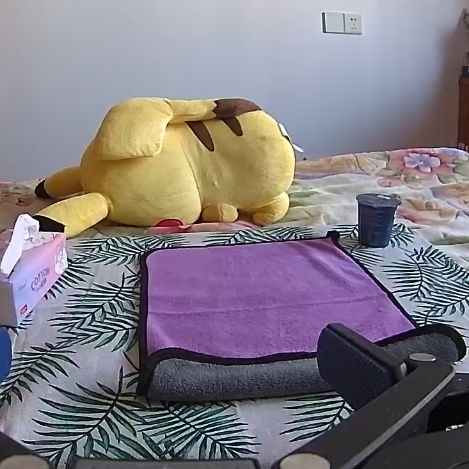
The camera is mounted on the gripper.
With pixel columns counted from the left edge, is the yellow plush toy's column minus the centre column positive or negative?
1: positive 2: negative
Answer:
2
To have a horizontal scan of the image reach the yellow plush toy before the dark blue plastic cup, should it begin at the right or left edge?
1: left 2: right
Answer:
1
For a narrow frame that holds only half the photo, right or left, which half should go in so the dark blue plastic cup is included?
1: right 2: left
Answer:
1
